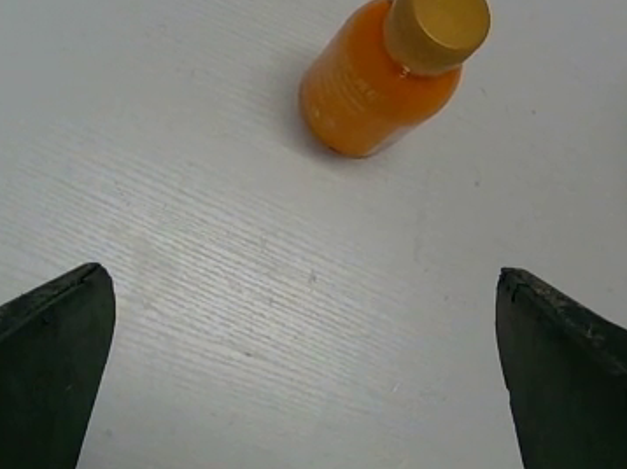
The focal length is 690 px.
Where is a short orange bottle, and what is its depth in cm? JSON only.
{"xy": [387, 72], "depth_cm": 31.0}
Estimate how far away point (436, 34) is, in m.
0.282
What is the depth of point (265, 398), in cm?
34.2
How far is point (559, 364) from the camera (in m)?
0.108
